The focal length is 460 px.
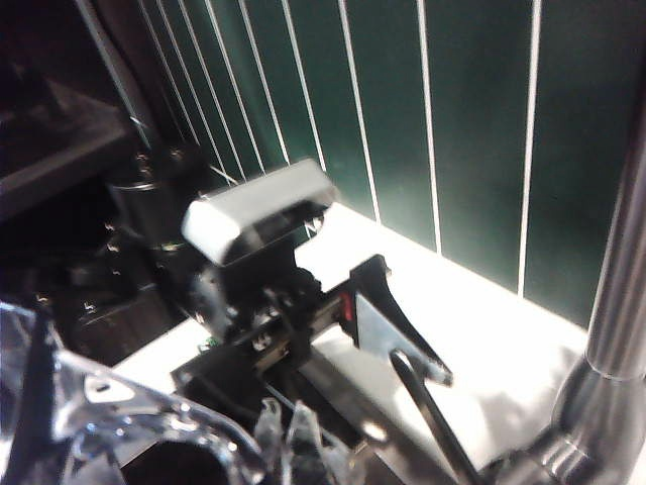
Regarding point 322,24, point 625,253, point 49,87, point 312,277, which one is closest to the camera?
point 625,253

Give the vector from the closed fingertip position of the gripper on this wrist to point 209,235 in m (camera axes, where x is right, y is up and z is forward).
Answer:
(-0.044, 0.039, 0.109)

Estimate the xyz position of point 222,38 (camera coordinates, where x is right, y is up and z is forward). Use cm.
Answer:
(-12.2, 23.3, 53.1)

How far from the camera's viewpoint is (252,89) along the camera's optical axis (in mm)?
533

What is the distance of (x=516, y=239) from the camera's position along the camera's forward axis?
31.8 cm

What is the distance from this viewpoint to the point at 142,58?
78.9 centimetres

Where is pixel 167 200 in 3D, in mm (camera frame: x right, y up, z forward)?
(-95, 24, 271)

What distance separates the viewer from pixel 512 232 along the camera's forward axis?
317 mm

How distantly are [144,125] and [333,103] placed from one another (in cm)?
56.8

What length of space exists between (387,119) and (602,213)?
0.567 ft

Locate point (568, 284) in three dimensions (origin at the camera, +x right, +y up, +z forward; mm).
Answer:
(156, -28, 300)

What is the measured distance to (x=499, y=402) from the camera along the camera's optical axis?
1.136 ft

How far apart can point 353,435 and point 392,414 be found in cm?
3.4

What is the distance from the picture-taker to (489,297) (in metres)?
0.37

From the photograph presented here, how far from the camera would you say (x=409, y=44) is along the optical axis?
308mm

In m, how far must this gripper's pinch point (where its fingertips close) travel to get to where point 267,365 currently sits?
0.16

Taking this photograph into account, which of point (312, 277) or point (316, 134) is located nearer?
point (312, 277)

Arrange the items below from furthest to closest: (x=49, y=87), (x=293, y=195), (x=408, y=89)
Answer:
1. (x=49, y=87)
2. (x=408, y=89)
3. (x=293, y=195)

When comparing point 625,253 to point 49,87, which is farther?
point 49,87

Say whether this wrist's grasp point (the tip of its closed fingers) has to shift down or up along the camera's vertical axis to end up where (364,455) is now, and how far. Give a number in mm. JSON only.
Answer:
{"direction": "down", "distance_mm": 119}

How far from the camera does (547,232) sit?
29.2cm

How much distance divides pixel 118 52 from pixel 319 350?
641 mm

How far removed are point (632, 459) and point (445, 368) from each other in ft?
0.33

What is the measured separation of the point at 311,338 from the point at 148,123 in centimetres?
71.9

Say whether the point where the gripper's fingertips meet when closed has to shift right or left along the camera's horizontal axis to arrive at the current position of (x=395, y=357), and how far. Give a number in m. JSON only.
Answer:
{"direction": "right", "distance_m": 0.044}

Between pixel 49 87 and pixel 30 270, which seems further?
pixel 49 87

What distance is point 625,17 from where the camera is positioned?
0.20 meters
